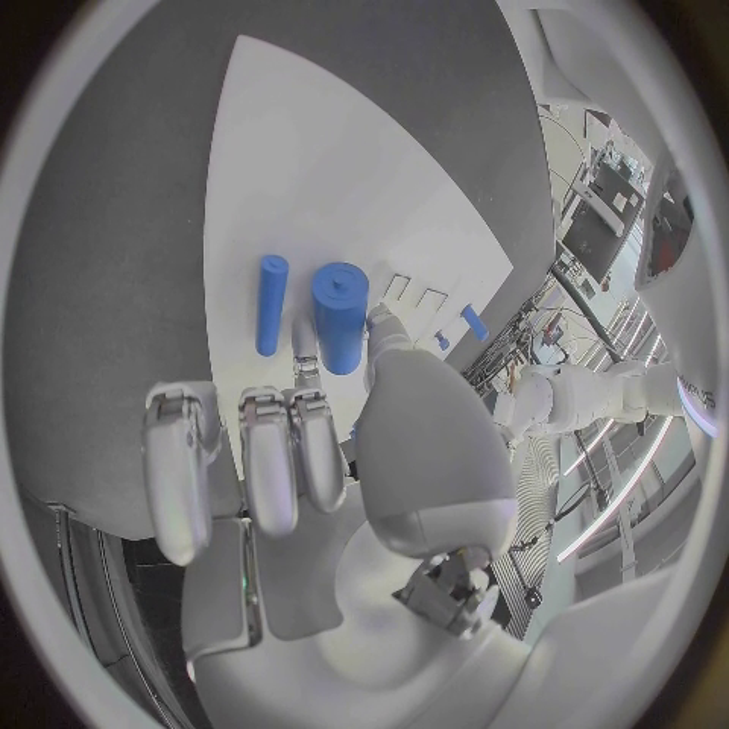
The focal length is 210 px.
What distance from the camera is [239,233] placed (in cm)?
8.0

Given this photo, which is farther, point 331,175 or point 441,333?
point 441,333

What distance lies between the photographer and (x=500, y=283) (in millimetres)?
283

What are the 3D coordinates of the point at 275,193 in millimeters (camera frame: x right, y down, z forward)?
(-37, -62, 77)

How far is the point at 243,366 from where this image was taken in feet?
0.45

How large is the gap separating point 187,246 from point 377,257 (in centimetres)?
11.2

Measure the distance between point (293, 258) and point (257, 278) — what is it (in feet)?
0.07

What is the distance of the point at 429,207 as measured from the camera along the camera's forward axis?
0.399 feet

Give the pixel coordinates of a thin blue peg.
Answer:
[272,302]

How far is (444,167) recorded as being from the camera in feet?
0.35

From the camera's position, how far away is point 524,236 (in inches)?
9.02

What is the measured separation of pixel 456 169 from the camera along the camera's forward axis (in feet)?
0.36

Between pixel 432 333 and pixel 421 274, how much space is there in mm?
104

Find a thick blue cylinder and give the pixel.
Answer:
(340, 316)

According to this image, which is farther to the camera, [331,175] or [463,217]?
[463,217]

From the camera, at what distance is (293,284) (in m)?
0.12

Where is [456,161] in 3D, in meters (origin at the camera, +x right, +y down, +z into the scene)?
(0.069, -0.113, 0.107)

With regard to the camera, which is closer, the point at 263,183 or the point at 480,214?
the point at 263,183

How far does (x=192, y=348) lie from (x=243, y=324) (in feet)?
0.12
